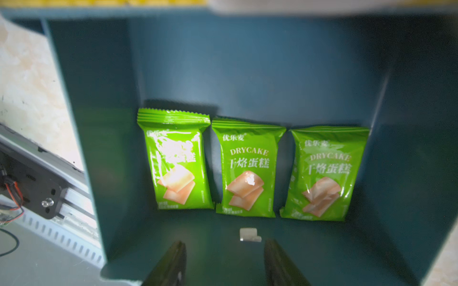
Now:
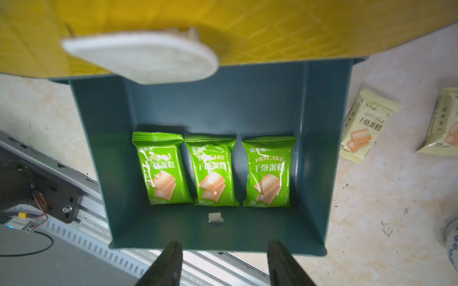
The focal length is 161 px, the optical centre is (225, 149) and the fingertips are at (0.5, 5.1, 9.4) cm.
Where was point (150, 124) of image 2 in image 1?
[164, 100]
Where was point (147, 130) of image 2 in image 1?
[160, 107]
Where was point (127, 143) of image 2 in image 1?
[131, 124]
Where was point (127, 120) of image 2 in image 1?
[132, 92]
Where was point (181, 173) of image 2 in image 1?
[204, 169]
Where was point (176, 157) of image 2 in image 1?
[199, 148]
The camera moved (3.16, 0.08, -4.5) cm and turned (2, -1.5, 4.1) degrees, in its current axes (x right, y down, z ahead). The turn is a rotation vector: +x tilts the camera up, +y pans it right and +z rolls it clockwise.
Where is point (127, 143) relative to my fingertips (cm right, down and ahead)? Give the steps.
Same point in image 1: (131, 124)
Lens distortion: small
With the camera's turn undone = (131, 124) rotated by (-2, 1.5, -4.1) degrees = (136, 137)
Shift in x = 136 - 127 = 9 px, too small to triangulate
Depth ≈ 19.7 cm
Right of the camera = (x - centre x) · depth / focal length = (127 - 225) · 19.7 / 161 = -12.0 cm
Down from the camera = (y - centre y) · depth / focal length = (143 - 149) · 19.7 / 161 = -0.7 cm
From the fingertips = (right, down, depth) - fingertips = (-12.0, -0.7, 19.7) - (0.5, 5.1, 9.4) = (-12.5, -5.8, 10.3) cm
Between the fingers? no
